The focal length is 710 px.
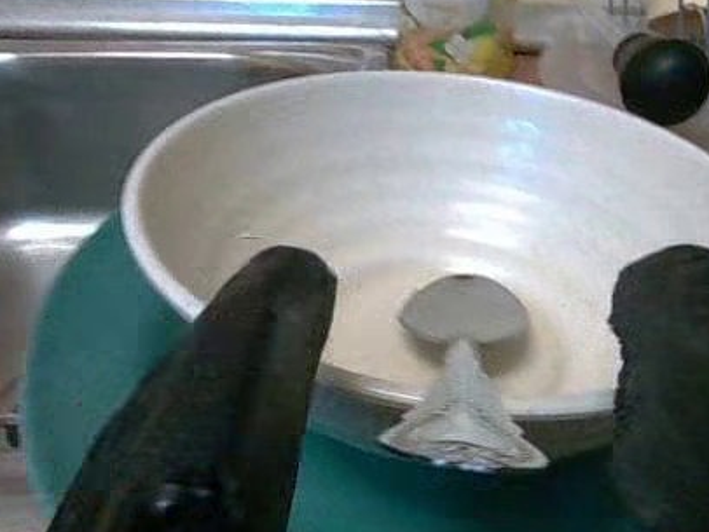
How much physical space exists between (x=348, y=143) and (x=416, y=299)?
0.190 ft

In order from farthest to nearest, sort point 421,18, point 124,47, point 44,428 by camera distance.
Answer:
point 124,47, point 421,18, point 44,428

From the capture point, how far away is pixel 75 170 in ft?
1.83

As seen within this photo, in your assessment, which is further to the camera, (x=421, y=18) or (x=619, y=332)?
(x=421, y=18)

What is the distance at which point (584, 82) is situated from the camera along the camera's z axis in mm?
420

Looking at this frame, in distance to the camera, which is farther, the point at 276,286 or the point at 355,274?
the point at 355,274

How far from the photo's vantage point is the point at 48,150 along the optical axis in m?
0.55

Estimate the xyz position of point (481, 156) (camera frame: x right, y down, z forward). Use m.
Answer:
(0.044, -0.038, 0.240)

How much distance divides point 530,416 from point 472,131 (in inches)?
5.57

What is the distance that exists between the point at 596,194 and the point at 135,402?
182mm

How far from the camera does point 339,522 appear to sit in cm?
16.9

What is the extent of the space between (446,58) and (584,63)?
0.09m

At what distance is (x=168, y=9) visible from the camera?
22.13 inches

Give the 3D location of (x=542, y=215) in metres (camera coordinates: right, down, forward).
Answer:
(0.063, -0.017, 0.232)

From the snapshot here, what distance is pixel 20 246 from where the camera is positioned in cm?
56.3

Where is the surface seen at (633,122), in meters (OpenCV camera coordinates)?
(0.090, -0.046, 0.218)

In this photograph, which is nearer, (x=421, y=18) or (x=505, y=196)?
(x=505, y=196)

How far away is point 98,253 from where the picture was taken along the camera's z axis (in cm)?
21.9

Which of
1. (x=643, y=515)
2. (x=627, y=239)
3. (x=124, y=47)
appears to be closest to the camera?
(x=643, y=515)

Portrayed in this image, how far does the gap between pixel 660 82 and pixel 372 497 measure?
267mm

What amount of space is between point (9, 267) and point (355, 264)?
15.98 inches

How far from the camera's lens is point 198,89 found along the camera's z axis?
1.700ft

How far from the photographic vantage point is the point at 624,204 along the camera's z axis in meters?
0.21
